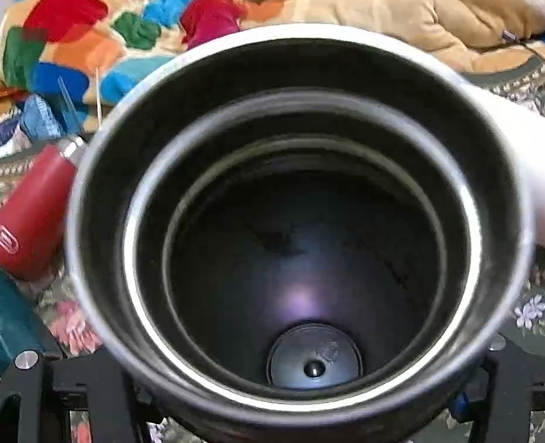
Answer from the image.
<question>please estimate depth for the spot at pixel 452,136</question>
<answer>8.1 cm</answer>
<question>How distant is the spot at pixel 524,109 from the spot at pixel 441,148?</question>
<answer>16.1 cm</answer>
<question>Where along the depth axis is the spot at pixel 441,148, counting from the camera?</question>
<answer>8.6 cm</answer>
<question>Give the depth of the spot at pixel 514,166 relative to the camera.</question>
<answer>6.6 cm</answer>
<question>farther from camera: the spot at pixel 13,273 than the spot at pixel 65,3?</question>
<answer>no</answer>
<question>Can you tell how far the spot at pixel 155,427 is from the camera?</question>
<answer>20.6 cm</answer>
